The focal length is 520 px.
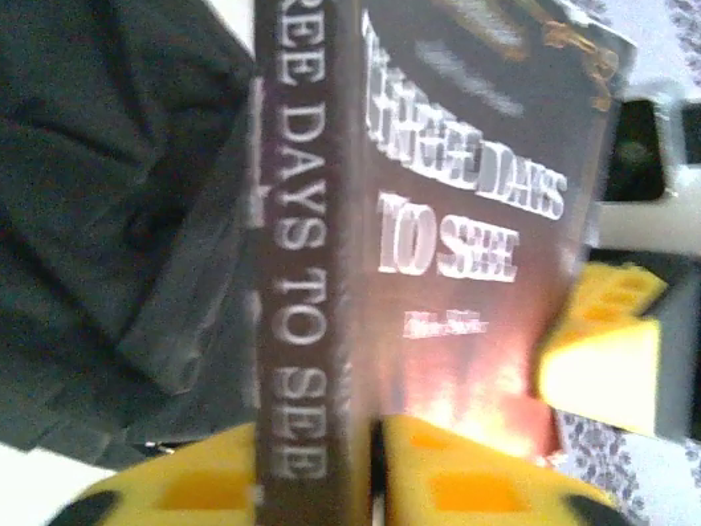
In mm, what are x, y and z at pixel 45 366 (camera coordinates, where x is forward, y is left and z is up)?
(220, 131, -44)

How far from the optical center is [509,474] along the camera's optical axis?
71 mm

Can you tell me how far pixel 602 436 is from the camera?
703 mm

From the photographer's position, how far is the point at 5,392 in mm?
211

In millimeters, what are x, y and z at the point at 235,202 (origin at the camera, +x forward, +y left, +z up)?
(285, 64, 34)

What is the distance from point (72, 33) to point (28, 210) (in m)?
0.103

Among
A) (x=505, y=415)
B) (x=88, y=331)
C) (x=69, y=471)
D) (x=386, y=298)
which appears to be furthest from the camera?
(x=69, y=471)

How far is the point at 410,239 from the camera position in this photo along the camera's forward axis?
0.104 m

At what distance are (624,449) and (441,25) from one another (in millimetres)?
692

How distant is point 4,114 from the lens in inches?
8.60

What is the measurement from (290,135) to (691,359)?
172 mm

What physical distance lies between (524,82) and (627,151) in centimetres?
9.3

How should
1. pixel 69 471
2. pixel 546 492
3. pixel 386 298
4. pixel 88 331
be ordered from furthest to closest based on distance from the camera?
pixel 69 471 → pixel 88 331 → pixel 386 298 → pixel 546 492

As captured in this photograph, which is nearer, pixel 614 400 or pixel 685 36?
pixel 614 400

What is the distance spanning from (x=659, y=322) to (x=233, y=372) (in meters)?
0.213

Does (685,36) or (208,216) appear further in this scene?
(685,36)

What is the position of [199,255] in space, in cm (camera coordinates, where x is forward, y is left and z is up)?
(26.7, 7.8, 0.4)

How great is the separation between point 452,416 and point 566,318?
0.200 ft

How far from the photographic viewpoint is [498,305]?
0.440 feet

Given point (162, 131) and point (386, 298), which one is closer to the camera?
point (386, 298)

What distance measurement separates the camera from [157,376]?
241mm

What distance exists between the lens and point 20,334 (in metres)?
0.216

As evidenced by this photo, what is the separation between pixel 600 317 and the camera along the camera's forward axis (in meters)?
0.161
